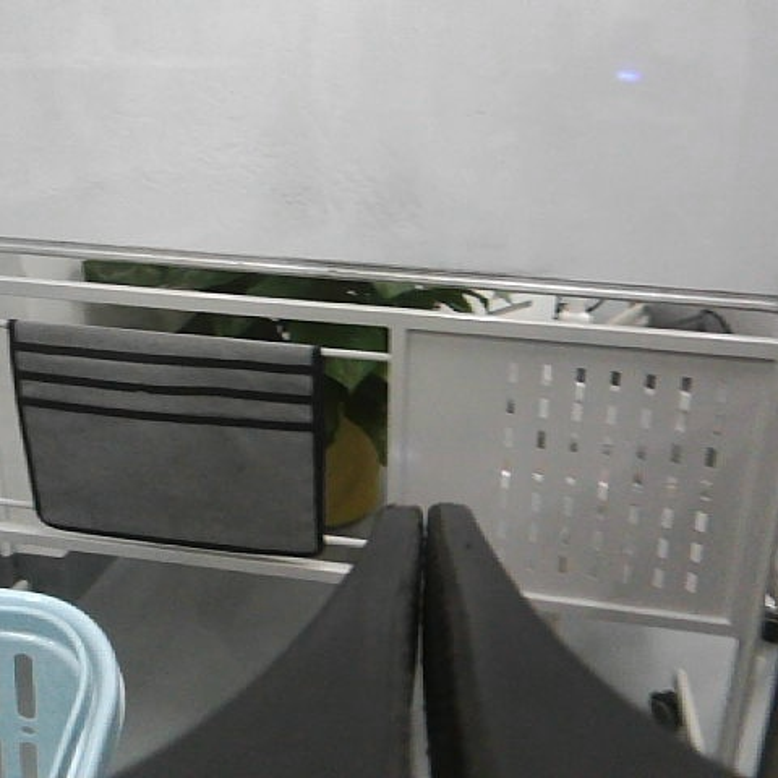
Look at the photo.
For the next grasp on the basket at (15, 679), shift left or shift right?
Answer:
Left
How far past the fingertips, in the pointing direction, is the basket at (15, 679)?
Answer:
0.185 m
